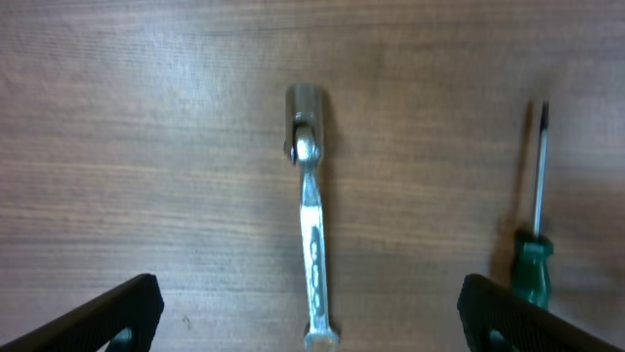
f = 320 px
If a spotlight sweeping sideways lit the green-handled screwdriver at 532,244 first and then the silver wrench at 305,103, which way was it moving, right or left?
[a] right
[b] left
=> b
An arrow drawn on the photo from the thin metal shaft at 545,104 to the silver wrench at 305,103 points which way horizontally, right or left?
[a] left
[b] right
=> a
After the wrist spins the camera 360 degrees about its viewing axis, where does the thin metal shaft at 545,104 appear, left or right?
[a] left
[b] right
=> b
